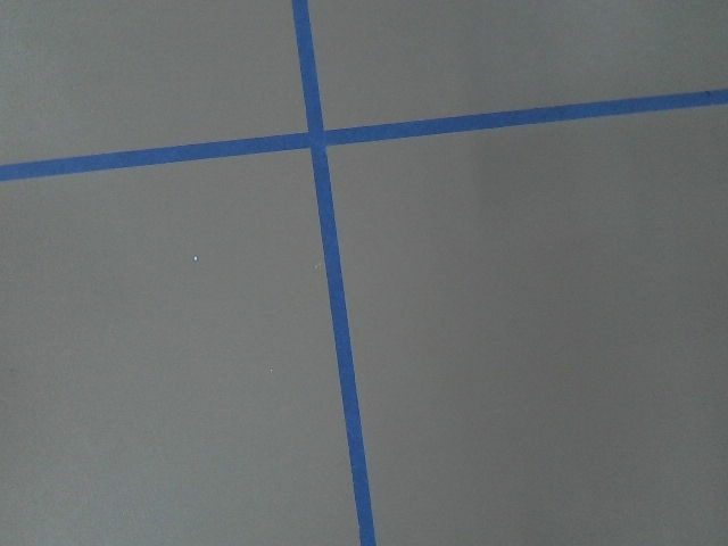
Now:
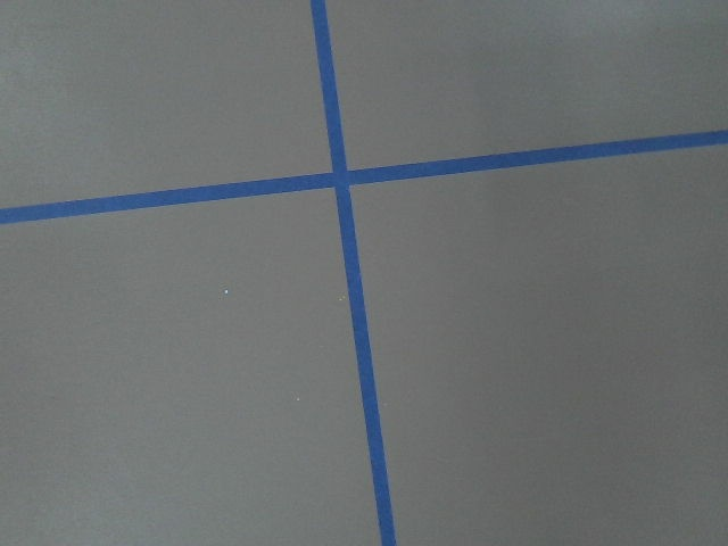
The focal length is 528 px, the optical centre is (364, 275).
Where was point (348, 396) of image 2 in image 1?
[325, 367]
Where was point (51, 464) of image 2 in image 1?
[14, 439]
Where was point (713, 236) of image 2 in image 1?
[705, 201]
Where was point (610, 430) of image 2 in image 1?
[595, 402]
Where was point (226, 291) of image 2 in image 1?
[196, 258]
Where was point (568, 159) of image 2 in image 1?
[556, 120]
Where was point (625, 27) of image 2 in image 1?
out of view
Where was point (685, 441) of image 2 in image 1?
[672, 413]
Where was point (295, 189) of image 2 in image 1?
[268, 150]
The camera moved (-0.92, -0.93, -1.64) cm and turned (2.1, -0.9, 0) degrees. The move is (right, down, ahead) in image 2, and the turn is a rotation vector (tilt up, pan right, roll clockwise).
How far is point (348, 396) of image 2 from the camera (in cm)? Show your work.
Match in image 1: (325, 367)
Lens distortion: small
Without the rotation = (325, 367) rotated by (-2.1, 0.9, 0) degrees = (333, 387)
Parallax in x = 333 - 348 = -15 px
Pixels from centre = 333 - 364 = -31 px
Depth = (focal length * move right - pixels from centre * move ahead) / parallax = (528 * (-0.92) - (-31) * (-1.64)) / (-15) = (-485.76 - 50.84) / (-15) = -536.6 / (-15) = 35.8 cm
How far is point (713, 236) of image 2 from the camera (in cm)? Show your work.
Match in image 1: (705, 201)
Lens distortion: small
Without the rotation = (705, 201) rotated by (-2.1, 0.9, 0) degrees = (715, 220)
Parallax in y = 220 - 236 = -16 px
Pixels from centre = 220 - 275 = -55 px
Depth = (focal length * move down - pixels from centre * move ahead) / parallax = (528 * (-0.93) - (-55) * (-1.64)) / (-16) = (-491.04 - 90.2) / (-16) = -581.24 / (-16) = 36.3 cm
